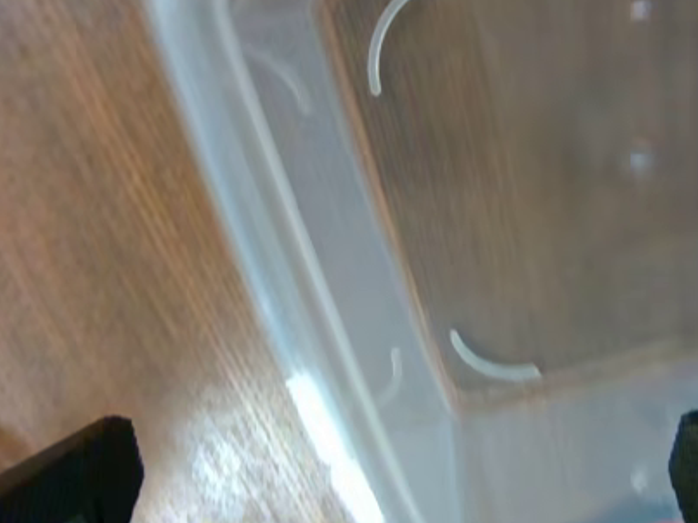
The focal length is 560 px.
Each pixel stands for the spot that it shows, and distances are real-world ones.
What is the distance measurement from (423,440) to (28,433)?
0.15m

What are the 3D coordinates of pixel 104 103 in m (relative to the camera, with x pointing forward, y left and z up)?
(0.182, 0.075, 0.049)

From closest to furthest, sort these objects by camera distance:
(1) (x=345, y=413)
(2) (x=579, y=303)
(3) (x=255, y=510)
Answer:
(2) (x=579, y=303)
(1) (x=345, y=413)
(3) (x=255, y=510)

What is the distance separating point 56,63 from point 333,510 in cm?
19.6

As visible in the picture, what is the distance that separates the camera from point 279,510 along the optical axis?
244 millimetres

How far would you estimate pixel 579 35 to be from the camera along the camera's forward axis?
165 mm

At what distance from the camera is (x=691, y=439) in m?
0.09

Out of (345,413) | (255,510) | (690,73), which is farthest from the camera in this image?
(255,510)

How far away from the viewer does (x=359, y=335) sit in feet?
0.69

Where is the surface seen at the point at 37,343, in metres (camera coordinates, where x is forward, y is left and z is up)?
(0.217, 0.112, -0.030)

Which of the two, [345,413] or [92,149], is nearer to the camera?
[92,149]

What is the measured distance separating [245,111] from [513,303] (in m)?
0.11

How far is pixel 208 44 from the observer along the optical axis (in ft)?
0.57

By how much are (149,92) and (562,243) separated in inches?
5.67

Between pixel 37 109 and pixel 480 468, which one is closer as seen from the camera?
pixel 37 109

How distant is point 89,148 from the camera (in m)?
0.19

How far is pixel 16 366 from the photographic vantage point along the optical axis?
22.1cm

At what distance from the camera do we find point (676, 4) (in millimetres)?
159

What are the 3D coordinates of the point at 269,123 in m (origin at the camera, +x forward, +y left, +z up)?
(0.181, 0.025, 0.044)

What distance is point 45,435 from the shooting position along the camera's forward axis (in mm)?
233

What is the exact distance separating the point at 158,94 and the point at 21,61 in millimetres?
41

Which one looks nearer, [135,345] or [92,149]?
[92,149]

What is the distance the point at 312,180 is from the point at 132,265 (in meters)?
0.07
